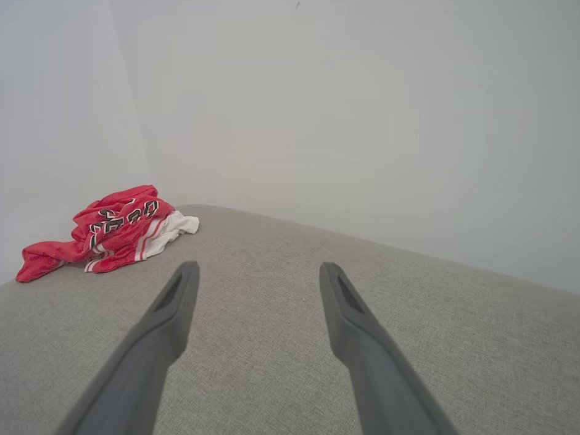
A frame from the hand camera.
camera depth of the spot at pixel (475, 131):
46.4 centimeters
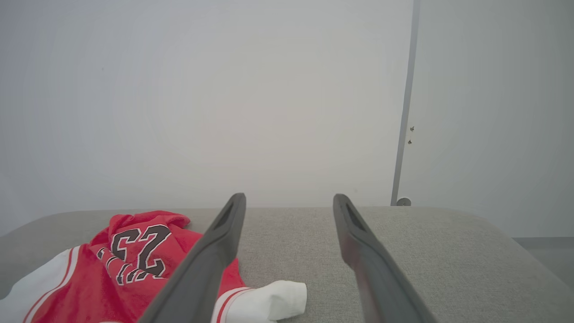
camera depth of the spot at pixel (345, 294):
27.5 centimeters
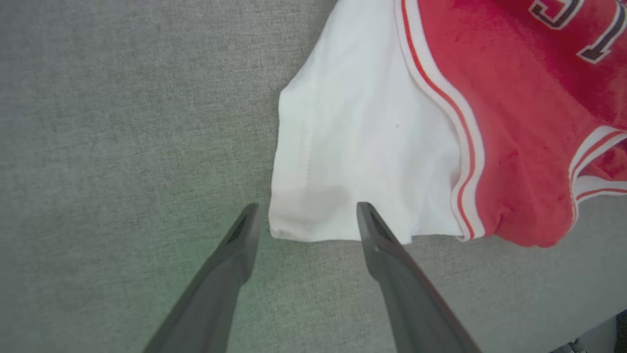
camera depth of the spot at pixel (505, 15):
13.8 centimeters
